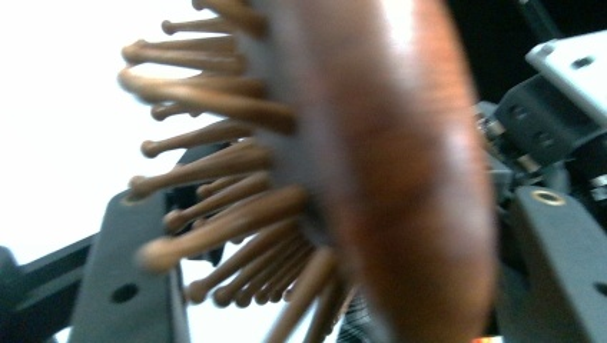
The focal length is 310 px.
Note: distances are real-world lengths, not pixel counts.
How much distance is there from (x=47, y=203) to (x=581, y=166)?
317 millimetres

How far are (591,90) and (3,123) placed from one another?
32.6cm

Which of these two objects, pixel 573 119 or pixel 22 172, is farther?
pixel 22 172

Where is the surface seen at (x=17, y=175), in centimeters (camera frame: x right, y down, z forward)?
(-16.9, 0.2, 18.2)

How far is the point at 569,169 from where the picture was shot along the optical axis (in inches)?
7.04

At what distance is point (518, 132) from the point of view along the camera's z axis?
0.182m

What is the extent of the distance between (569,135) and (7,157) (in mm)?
315

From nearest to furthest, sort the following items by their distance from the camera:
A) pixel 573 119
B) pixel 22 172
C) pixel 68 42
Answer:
pixel 573 119
pixel 22 172
pixel 68 42

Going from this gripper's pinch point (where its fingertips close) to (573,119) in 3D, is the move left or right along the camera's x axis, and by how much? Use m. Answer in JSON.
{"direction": "right", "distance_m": 0.134}

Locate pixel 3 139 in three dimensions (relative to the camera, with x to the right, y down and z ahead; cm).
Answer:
(-18.0, -2.0, 18.6)

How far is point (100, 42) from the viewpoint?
0.878 feet

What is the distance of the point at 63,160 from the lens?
204 mm

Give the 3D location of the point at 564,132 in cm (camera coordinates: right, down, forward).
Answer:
(13.8, -2.1, 16.2)

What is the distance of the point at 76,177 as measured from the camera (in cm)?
20.5

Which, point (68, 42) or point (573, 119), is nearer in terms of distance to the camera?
point (573, 119)

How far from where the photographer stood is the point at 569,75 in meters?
0.155

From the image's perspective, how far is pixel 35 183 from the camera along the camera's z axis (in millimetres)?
187

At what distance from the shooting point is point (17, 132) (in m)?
0.193

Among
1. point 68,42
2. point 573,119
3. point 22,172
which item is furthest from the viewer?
point 68,42

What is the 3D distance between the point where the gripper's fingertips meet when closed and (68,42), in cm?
25.6

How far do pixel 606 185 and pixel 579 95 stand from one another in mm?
65

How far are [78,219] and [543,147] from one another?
280mm

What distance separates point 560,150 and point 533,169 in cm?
1.6

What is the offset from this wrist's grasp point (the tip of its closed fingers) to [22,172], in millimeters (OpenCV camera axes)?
(-173, 5, 77)

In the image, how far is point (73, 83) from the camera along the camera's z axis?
0.233 m
